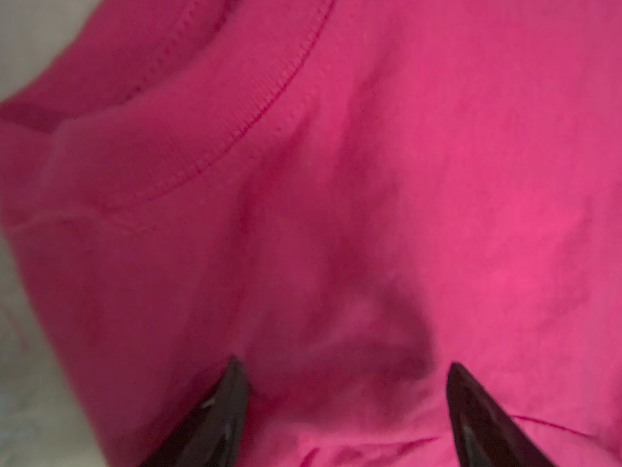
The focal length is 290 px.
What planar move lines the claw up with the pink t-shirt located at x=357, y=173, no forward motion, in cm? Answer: Right 0.4 cm, up 5.8 cm.
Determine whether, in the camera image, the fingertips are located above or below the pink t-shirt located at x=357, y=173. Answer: Below.
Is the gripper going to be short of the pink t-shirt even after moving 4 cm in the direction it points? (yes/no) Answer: No.
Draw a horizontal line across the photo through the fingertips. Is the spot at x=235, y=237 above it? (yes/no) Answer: Yes.
